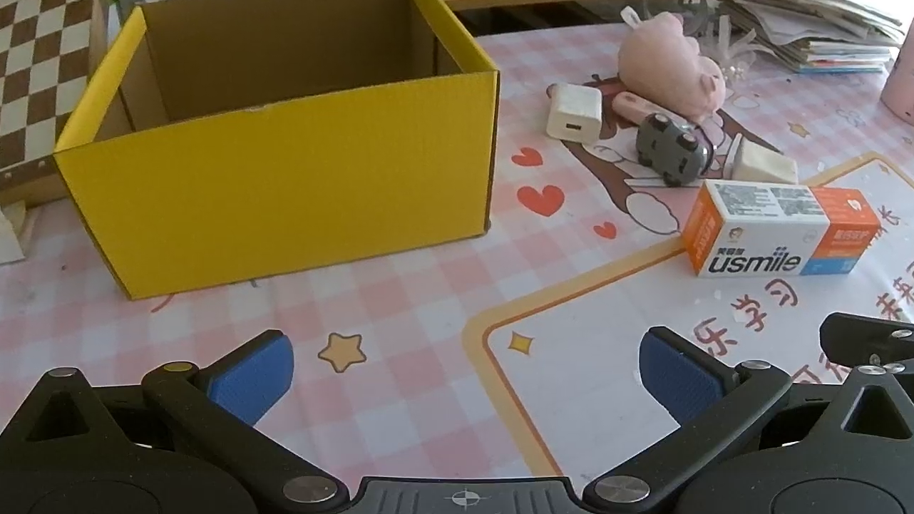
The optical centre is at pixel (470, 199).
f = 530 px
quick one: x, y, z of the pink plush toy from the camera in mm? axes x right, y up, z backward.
(176, 127, -450)
